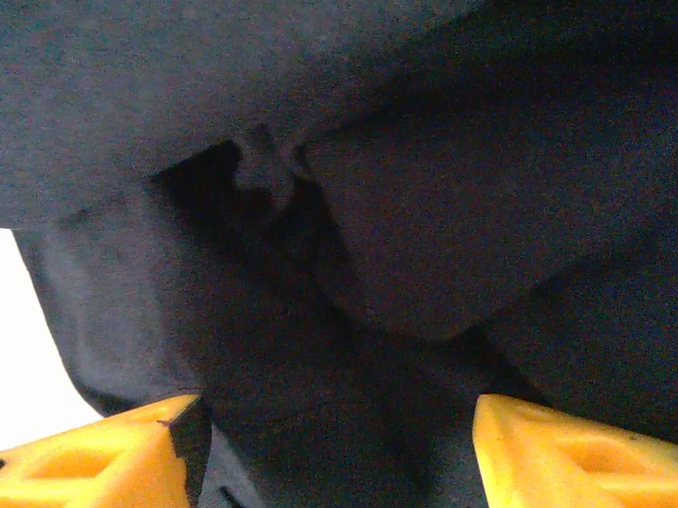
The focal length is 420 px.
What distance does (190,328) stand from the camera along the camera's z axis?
101 mm

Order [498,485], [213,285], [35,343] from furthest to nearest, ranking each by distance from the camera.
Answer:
[35,343], [213,285], [498,485]

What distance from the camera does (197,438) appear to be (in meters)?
0.09

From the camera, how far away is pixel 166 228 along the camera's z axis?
0.10 metres

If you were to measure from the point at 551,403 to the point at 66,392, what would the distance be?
0.685 ft

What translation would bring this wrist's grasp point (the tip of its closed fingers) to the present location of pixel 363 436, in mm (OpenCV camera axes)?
(5, 9, 9)

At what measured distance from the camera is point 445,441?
99 mm

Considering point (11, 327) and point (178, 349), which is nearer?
point (178, 349)

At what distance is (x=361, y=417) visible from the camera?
10.3 cm

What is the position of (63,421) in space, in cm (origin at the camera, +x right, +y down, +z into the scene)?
(-13.5, 8.0, 20.1)

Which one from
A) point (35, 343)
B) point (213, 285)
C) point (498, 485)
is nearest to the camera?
point (498, 485)

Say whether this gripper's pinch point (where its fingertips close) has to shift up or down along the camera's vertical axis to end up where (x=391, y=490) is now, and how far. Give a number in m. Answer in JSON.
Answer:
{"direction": "down", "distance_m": 0.022}

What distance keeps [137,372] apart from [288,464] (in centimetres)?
5.0

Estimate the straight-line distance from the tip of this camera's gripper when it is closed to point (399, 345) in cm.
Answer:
2.1

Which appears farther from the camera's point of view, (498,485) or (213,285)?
(213,285)

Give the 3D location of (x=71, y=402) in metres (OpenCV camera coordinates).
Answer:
(-0.127, 0.069, 0.196)

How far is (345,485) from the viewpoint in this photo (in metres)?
0.10

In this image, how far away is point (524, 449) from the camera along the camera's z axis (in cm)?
6.9

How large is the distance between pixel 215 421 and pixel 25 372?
171 millimetres

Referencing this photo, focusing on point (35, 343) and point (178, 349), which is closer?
point (178, 349)

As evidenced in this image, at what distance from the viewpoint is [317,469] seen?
101mm

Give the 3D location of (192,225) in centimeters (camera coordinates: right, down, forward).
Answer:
(-3.6, -0.8, 10.2)

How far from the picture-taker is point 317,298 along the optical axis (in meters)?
0.11

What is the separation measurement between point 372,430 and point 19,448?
7.1cm

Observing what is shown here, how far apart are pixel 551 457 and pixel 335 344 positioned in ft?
0.18

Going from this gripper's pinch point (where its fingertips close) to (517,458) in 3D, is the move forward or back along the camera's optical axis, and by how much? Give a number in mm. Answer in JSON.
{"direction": "back", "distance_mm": 22}

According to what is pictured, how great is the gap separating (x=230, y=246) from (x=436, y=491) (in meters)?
0.08
